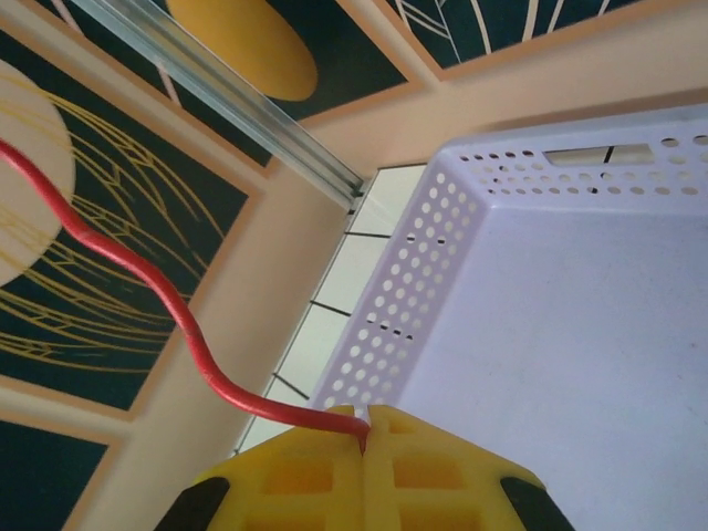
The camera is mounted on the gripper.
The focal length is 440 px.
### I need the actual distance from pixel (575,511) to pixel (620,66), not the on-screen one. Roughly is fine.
around 0.28 m

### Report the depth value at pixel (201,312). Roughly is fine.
around 0.56 m

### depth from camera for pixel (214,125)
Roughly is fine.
around 0.55 m

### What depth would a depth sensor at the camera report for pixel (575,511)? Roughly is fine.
around 0.25 m

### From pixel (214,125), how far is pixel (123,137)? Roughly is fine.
around 0.11 m

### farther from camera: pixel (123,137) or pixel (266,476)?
pixel (123,137)

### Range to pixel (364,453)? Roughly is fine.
around 0.07 m

